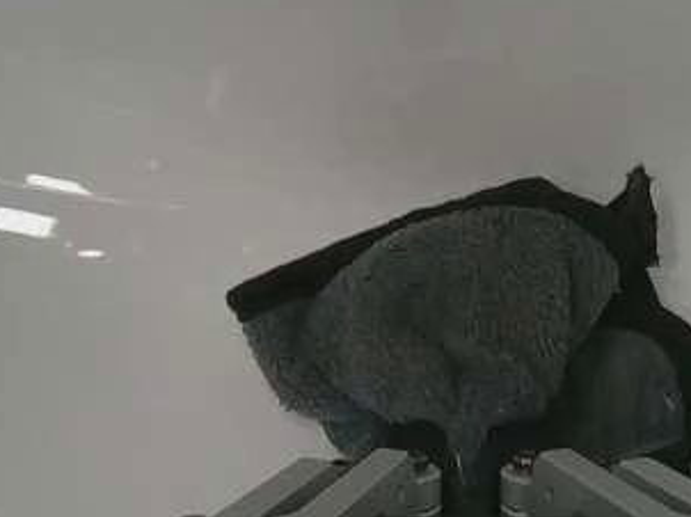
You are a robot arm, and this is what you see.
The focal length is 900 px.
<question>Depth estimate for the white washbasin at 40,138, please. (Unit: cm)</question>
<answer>26.3 centimeters</answer>
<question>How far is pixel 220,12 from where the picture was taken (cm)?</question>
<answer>23.6 centimeters</answer>
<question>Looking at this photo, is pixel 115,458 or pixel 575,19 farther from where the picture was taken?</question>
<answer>pixel 115,458</answer>
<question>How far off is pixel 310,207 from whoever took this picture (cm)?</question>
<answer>25.1 centimeters</answer>
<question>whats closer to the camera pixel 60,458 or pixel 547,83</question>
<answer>pixel 547,83</answer>
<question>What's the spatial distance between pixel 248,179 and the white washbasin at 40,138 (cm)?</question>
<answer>6.2 centimeters</answer>
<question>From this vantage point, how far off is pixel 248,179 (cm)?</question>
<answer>25.5 centimeters</answer>
